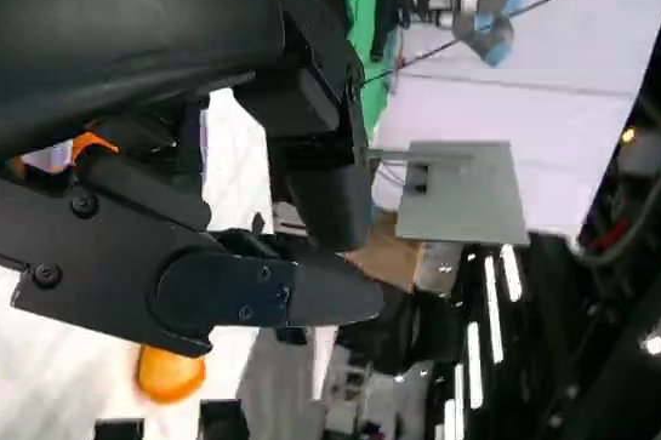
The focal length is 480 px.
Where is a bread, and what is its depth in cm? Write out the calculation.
Position in the image: (171, 373)
Endpoints: (136, 372), (201, 384)
Size in the image = √((201 - 136)² + (384 - 372)²) = 66 px
True size ≈ 5.6 cm
Depth = focal length · true size / size in the image = 480 · 5.6 / 66 = 40.7 cm
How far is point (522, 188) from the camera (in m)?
2.09
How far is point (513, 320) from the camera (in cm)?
478.1
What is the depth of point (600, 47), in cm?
172.1
